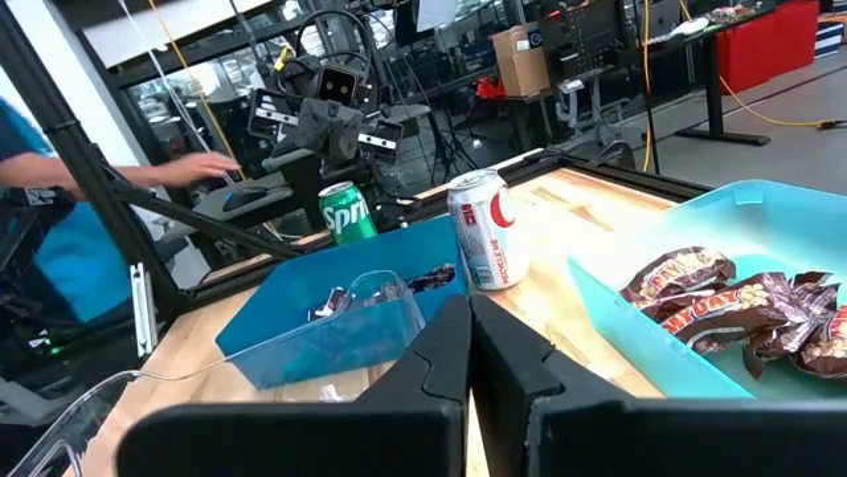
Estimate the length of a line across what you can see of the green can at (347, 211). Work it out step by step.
True size ~ 6.4 cm
Opposite edges: (326, 220), (366, 205)
Size in pixels = sqrt((366 - 326)**2 + (220 - 205)**2) = 43 px
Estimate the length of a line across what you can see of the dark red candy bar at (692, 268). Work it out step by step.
True size ~ 7.9 cm
Opposite edges: (632, 281), (730, 261)
Size in pixels = sqrt((730 - 632)**2 + (281 - 261)**2) = 100 px
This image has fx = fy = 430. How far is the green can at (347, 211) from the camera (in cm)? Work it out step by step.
Distance = focal length * true size / size in pixels = 430 * 6.4 / 43 = 64.0 cm
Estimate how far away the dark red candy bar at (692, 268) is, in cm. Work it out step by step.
Distance = focal length * true size / size in pixels = 430 * 7.9 / 100 = 34.0 cm
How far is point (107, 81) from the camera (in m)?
3.383
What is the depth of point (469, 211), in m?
0.429
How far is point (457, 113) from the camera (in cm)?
367.0
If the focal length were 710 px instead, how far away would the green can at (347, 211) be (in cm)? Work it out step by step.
Distance = focal length * true size / size in pixels = 710 * 6.4 / 43 = 105.7 cm
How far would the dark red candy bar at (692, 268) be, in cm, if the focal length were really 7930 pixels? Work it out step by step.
Distance = focal length * true size / size in pixels = 7930 * 7.9 / 100 = 626.5 cm
